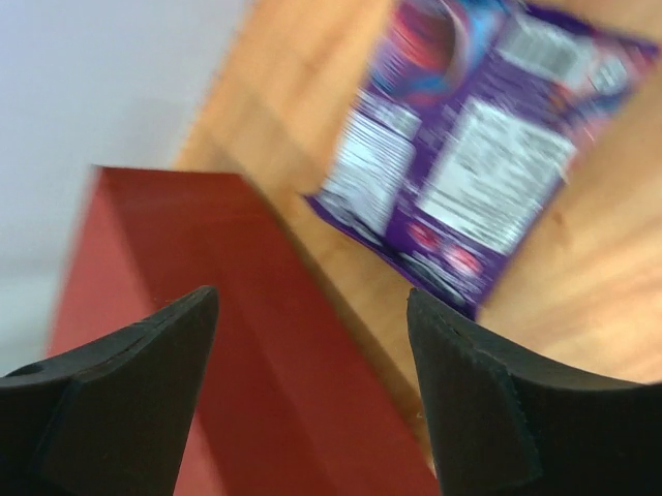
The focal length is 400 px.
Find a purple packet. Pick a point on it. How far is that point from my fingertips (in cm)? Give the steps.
Where the fingertips would meet: pixel (310, 298), depth ~ 14.9 cm
Purple packet: pixel (483, 98), depth ~ 19.3 cm
Forward = object depth - fingertip depth = 19.3 - 14.9 = 4.4 cm
Right of the fingertips ~ 8.2 cm
Down from the fingertips ~ -9.0 cm
Distance = sqrt(forward**2 + right**2 + down**2) = sqrt(4.4**2 + 8.2**2 + (-9.0)**2) = 12.9 cm
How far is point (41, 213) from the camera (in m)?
0.38
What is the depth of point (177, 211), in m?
0.27
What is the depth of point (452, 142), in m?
0.20
